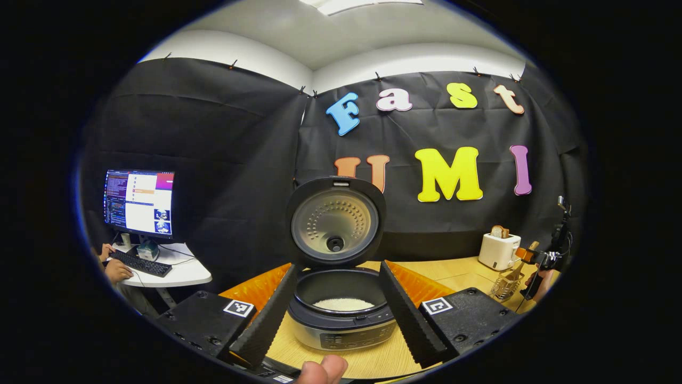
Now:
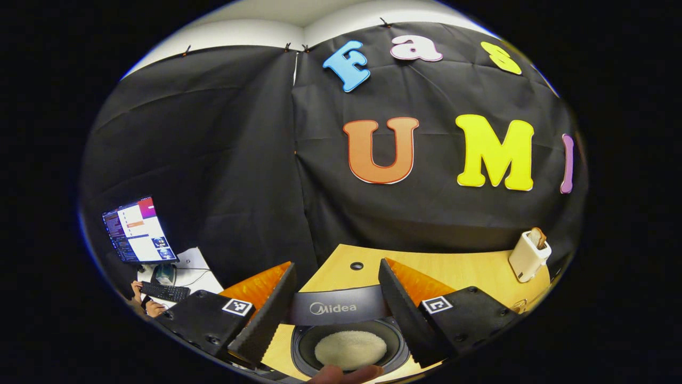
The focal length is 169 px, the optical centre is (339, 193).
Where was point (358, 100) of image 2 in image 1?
[348, 141]
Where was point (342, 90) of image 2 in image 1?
[337, 133]
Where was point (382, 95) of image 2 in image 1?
[365, 138]
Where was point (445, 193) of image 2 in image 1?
[409, 208]
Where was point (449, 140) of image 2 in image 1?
[410, 169]
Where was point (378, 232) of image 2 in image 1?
hidden
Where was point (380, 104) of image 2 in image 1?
[363, 145]
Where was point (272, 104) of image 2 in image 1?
[282, 137]
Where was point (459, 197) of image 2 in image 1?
[420, 210]
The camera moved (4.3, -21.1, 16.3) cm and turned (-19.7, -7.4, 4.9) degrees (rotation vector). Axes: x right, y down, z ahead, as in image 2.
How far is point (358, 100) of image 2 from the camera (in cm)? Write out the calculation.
Same point in image 1: (348, 141)
Lens distortion: too large to triangulate
Estimated depth: about 64.0 cm
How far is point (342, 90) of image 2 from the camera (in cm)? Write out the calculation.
Same point in image 1: (337, 133)
Lens distortion: too large to triangulate
Estimated depth: about 66.3 cm
